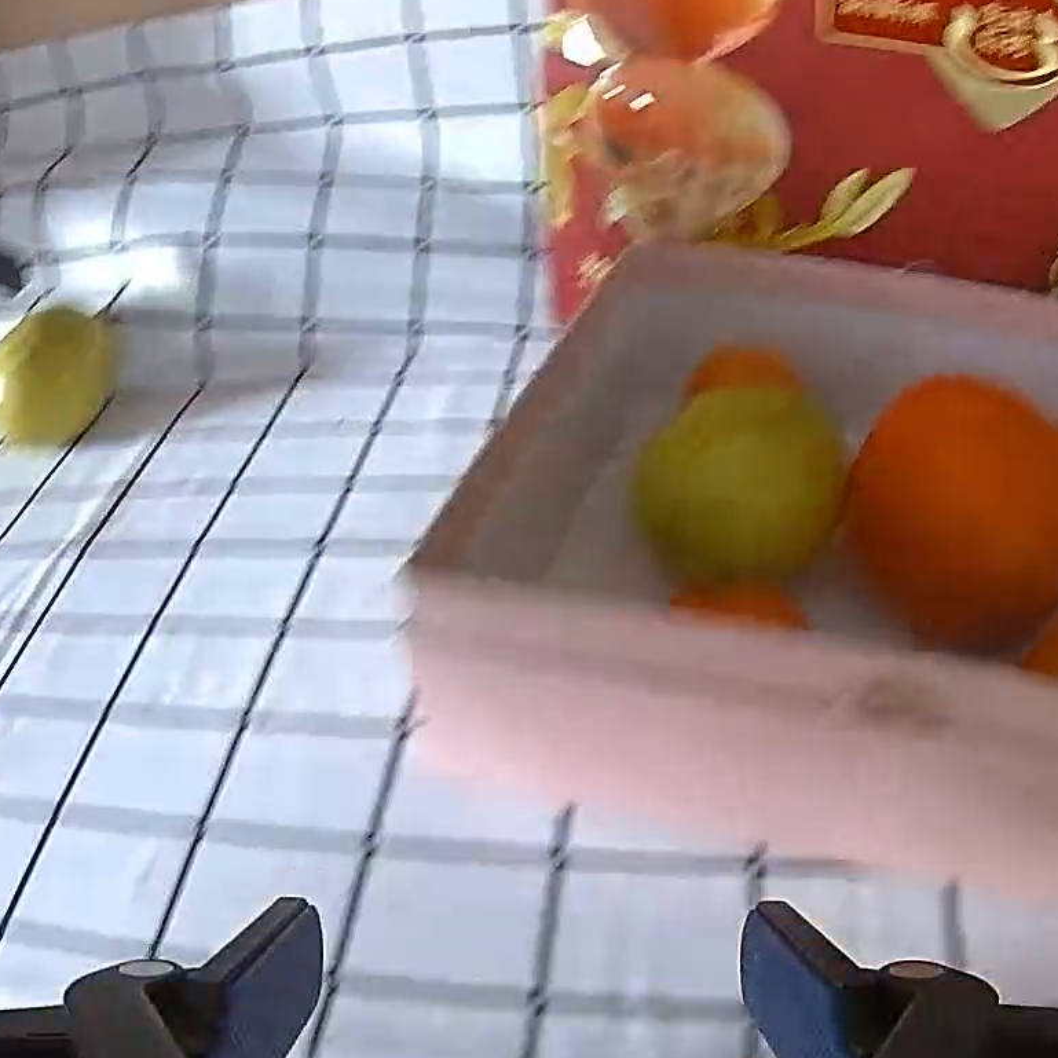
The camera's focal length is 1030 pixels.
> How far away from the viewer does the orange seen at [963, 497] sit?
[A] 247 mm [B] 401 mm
[A]
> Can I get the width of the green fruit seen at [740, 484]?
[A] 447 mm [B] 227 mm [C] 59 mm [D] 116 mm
[C]
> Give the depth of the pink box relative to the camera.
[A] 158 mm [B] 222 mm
[B]
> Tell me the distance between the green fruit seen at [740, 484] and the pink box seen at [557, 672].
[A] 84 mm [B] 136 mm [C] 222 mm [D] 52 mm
[A]
